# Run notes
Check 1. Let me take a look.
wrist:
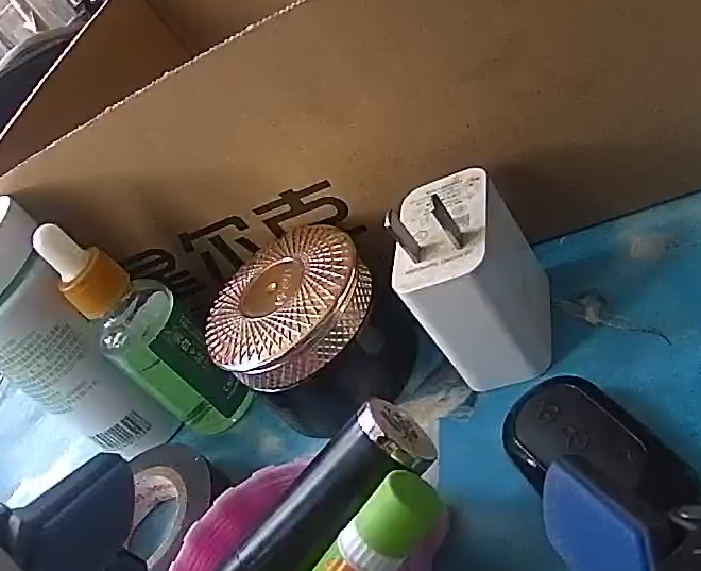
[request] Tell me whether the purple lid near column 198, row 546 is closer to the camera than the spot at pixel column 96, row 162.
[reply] Yes
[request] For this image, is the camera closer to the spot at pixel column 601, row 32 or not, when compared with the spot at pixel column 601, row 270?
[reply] Yes
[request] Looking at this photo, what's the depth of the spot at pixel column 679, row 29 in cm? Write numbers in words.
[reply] Nineteen centimetres
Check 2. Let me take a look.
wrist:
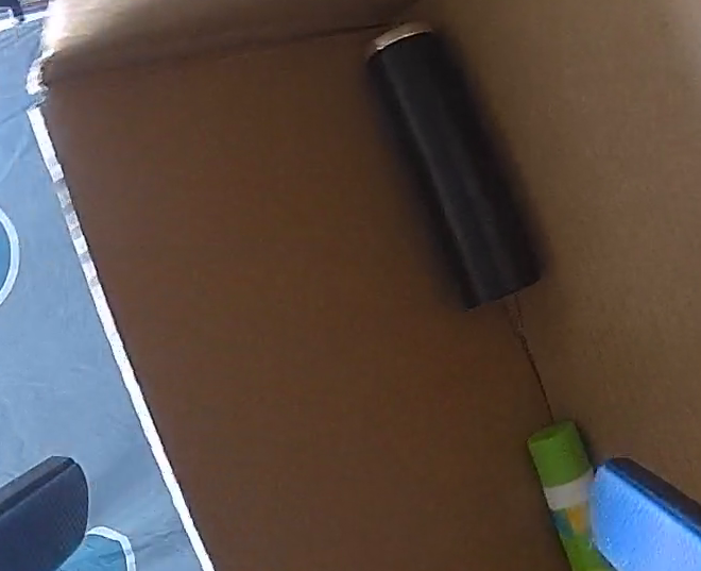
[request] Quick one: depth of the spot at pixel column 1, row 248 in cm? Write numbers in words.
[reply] One hundred twenty-two centimetres
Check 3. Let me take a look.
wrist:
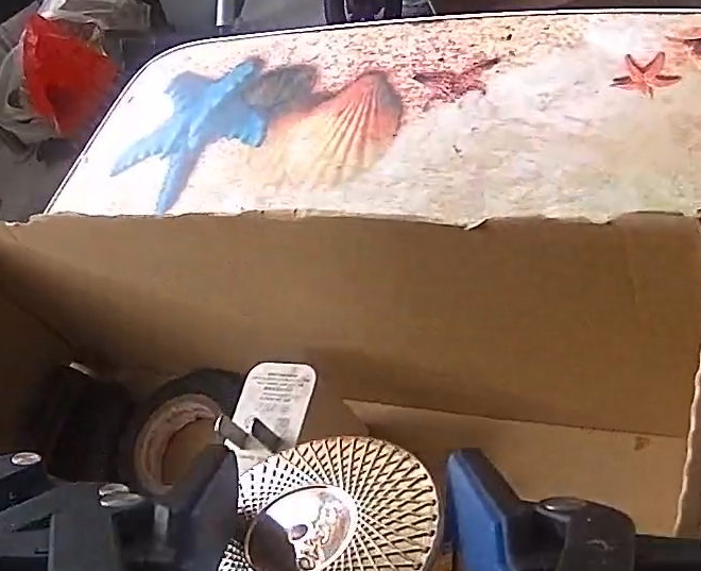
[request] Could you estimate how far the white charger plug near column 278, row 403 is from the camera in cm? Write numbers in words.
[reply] Twenty-seven centimetres
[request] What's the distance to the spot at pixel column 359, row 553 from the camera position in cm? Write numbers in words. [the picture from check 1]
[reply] Seventeen centimetres
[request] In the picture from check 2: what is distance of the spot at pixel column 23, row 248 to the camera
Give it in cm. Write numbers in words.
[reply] One hundred twenty-four centimetres
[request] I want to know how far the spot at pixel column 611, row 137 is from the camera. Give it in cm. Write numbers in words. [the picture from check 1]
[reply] Twenty-two centimetres
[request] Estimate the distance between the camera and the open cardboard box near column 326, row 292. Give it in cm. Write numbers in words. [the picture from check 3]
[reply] Twenty-five centimetres
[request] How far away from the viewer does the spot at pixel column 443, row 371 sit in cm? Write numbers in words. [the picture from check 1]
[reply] Twenty-five centimetres
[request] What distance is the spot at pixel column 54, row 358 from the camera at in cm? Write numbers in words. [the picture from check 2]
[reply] One hundred twenty-two centimetres
